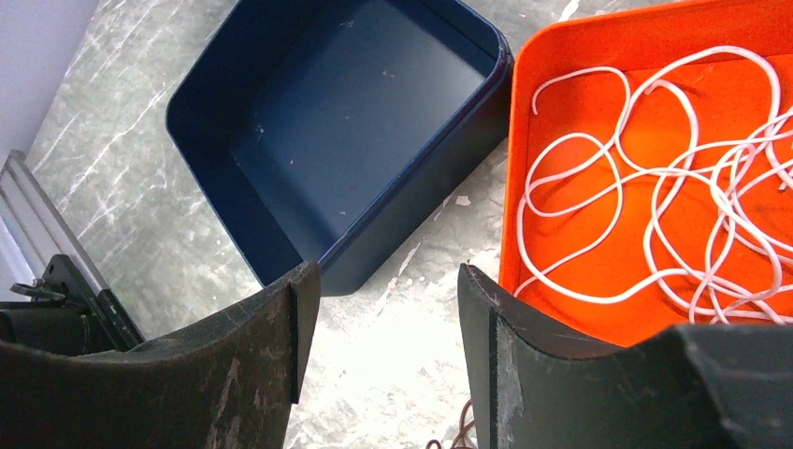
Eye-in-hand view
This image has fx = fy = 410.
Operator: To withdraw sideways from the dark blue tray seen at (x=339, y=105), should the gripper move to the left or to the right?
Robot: right
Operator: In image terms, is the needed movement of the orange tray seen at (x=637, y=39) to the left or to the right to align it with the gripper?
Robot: left
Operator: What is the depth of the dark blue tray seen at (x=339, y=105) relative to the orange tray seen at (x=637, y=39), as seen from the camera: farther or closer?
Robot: farther
